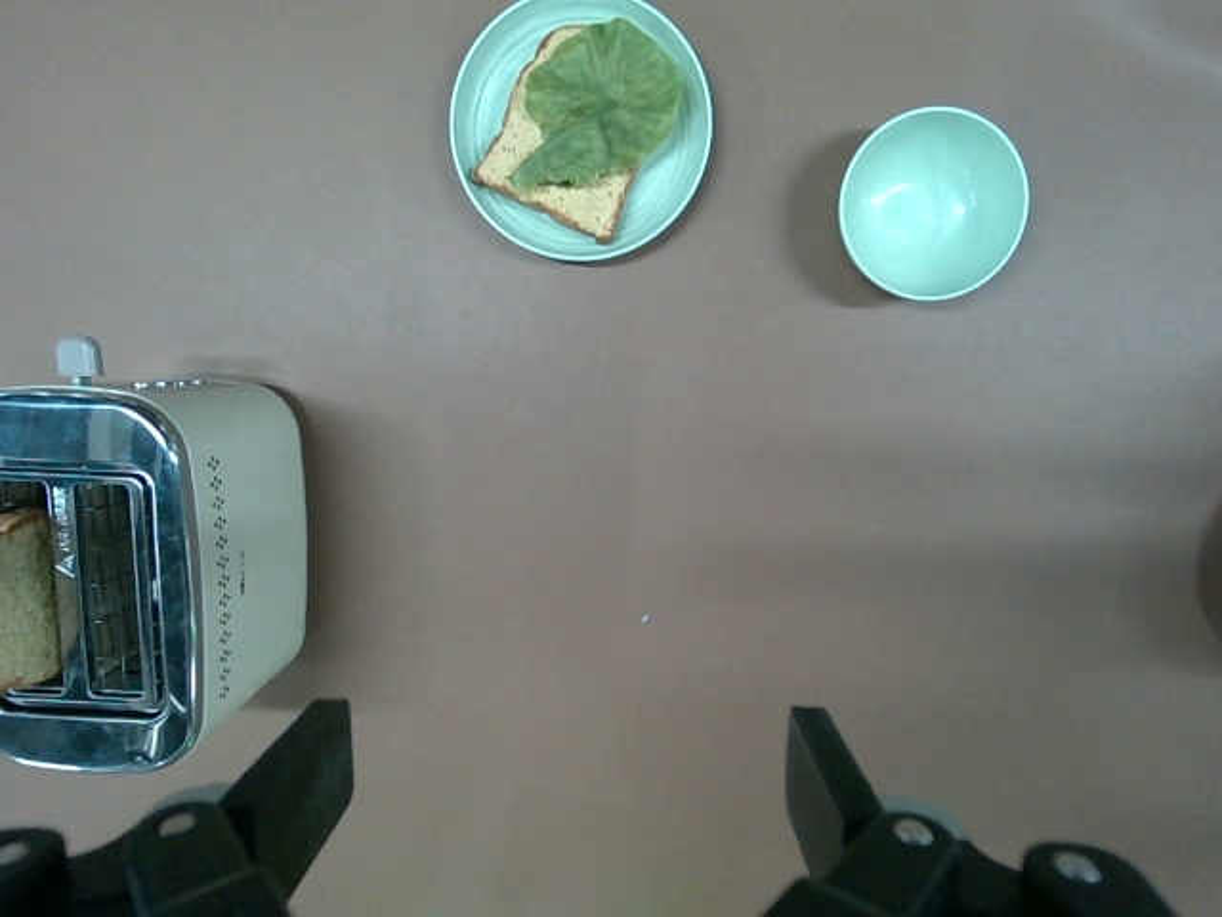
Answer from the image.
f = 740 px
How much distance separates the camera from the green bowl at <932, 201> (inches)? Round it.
22 inches.

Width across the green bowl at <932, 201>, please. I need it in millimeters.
135 millimeters.

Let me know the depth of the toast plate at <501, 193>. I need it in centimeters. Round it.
57 centimeters.

